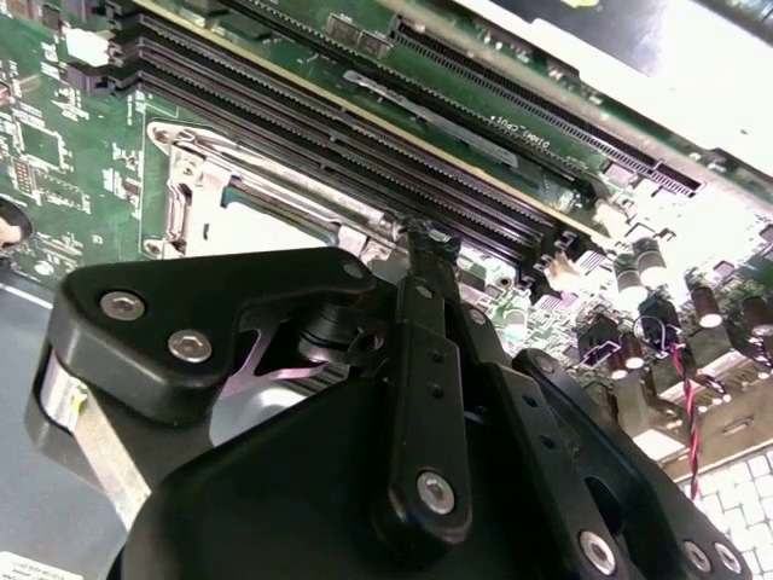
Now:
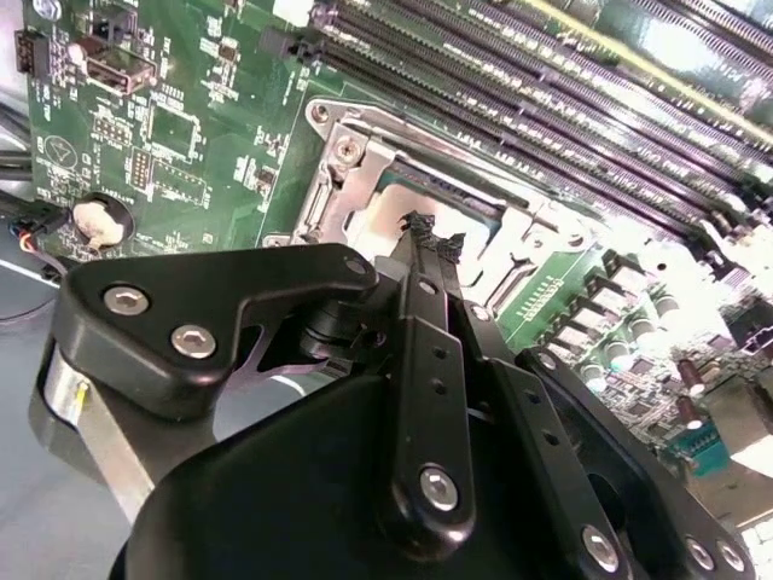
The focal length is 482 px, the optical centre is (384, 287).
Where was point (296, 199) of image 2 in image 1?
[162, 209]
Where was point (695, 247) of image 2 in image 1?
[520, 267]
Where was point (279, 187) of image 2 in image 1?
[146, 198]
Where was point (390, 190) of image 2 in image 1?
[233, 206]
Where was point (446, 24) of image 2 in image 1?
[244, 59]
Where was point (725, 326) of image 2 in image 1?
[574, 339]
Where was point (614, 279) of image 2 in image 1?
hidden
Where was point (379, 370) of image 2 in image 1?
on the gripper
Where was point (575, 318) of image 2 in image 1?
hidden
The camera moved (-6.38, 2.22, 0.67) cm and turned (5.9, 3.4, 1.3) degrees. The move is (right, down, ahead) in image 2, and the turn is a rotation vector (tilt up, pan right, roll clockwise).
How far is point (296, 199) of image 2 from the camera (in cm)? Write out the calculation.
In image 1: (162, 209)
Lens distortion: small
Without the rotation = (162, 209) rotated by (-5.9, -3.4, -1.3) degrees = (128, 263)
Parallax in x = 128 − 296 = -168 px
Pixels from centre = 128 − 384 = -256 px
Depth = (focal length × move right − pixels from centre × move ahead) ÷ parallax = (482 × (-6.38) − (-256) × 0.67) ÷ (-168) = (-3075.16 − (-171.52)) ÷ (-168) = -2903.64 ÷ (-168) = 17.3 cm
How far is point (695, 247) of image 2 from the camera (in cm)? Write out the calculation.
In image 1: (520, 267)
Lens distortion: small
Without the rotation = (520, 267) rotated by (-5.9, -3.4, -1.3) degrees = (490, 314)
Parallax in x = 490 − 695 = -205 px
Pixels from centre = 490 − 384 = 106 px
Depth = (focal length × move right − pixels from centre × move ahead) ÷ parallax = (482 × (-6.38) − 106 × 0.67) ÷ (-205) = (-3075.16 − 71.02) ÷ (-205) = -3146.18 ÷ (-205) = 15.3 cm
